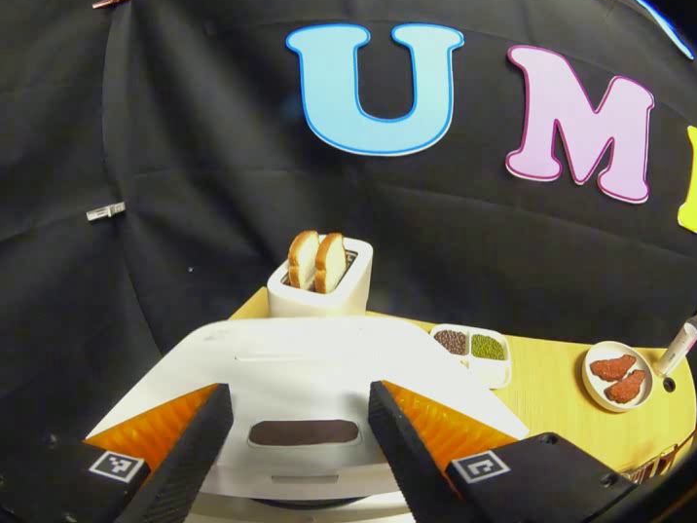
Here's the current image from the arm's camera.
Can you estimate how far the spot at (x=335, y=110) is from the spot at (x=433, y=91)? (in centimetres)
19.3 centimeters

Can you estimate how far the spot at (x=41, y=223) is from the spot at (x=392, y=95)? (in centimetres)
82.2 centimeters

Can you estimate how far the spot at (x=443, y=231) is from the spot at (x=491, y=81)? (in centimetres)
35.0 centimeters

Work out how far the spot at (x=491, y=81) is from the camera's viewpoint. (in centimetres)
43.7 centimeters

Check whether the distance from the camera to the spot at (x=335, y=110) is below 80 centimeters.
yes

